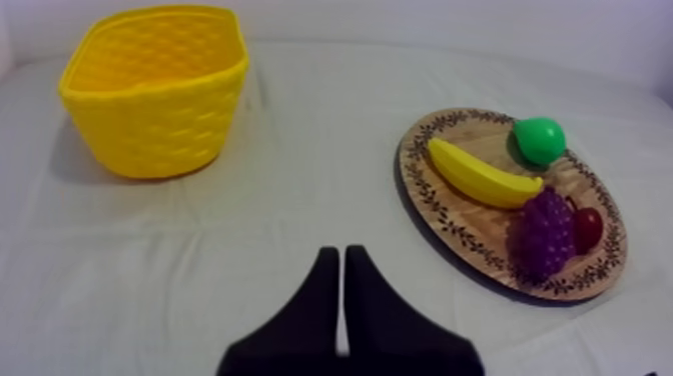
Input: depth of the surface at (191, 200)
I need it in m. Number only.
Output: 0.374
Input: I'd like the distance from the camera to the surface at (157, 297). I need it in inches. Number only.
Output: 11.4
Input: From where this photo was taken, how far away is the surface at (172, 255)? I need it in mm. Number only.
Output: 324
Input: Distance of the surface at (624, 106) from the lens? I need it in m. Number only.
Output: 0.756
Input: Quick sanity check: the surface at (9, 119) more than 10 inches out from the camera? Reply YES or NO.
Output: YES.
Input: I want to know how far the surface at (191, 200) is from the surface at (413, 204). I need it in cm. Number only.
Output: 22.7
